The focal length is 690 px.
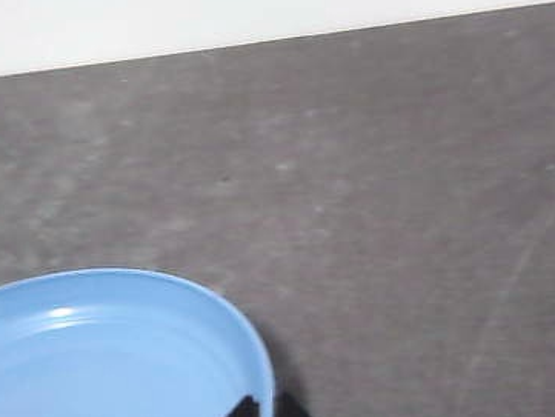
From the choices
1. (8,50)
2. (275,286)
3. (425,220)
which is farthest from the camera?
(8,50)

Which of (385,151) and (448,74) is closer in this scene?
(385,151)

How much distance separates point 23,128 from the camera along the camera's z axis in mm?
598

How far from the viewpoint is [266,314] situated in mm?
332

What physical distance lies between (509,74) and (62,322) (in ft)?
1.275

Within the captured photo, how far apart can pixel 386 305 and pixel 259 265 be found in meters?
0.077

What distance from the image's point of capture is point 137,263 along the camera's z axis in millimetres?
387

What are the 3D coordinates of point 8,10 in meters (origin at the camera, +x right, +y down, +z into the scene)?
(-0.271, -0.199, 0.710)

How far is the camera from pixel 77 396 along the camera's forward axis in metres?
0.286

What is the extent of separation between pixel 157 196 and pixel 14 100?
284 millimetres

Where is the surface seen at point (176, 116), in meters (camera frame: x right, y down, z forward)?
(-0.083, -0.076, 0.572)

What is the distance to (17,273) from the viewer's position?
397 mm

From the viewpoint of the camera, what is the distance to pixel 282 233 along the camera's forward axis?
39.4cm

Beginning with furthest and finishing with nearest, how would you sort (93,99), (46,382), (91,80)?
(91,80)
(93,99)
(46,382)

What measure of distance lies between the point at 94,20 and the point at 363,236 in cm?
45.4

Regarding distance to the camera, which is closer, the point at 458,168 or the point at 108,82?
the point at 458,168

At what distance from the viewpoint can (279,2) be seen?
0.695m

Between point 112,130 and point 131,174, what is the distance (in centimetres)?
9.0

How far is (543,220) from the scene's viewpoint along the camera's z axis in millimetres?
368

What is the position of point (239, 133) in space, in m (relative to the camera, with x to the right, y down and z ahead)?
(-0.029, -0.057, 0.526)

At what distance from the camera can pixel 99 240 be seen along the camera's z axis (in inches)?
16.40

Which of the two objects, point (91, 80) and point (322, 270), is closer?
point (322, 270)

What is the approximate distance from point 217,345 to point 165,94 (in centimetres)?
37.8
